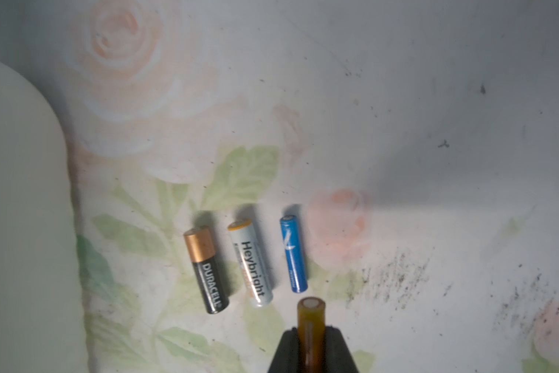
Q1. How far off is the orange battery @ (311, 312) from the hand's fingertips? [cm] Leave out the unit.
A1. 1.6

